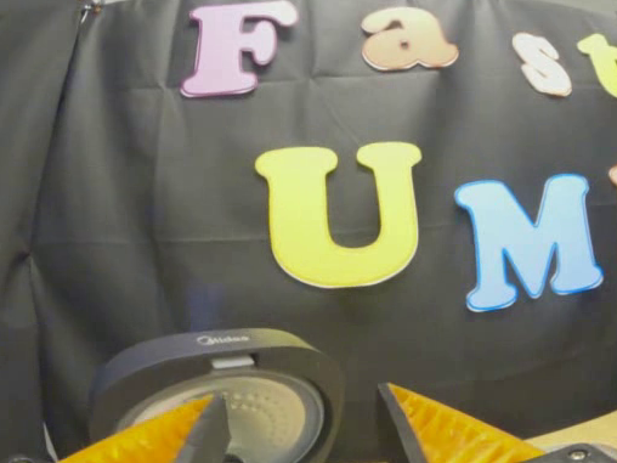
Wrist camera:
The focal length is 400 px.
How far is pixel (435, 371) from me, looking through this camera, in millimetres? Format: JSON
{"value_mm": 736}
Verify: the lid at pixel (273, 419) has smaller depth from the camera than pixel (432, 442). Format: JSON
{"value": false}
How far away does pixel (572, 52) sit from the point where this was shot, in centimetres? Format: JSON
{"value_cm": 90.1}
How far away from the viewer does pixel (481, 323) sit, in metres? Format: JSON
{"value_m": 0.753}
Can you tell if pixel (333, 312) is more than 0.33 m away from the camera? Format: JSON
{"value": true}
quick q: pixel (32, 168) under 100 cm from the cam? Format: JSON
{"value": true}
